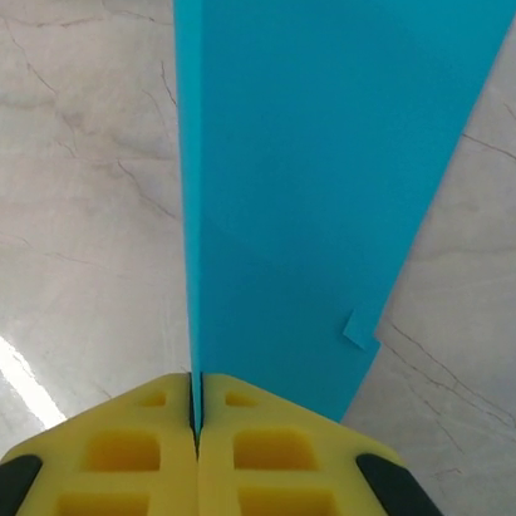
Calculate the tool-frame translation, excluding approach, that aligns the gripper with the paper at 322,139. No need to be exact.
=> right 31 mm, then up 36 mm
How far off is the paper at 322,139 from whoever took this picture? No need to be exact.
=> 122 mm
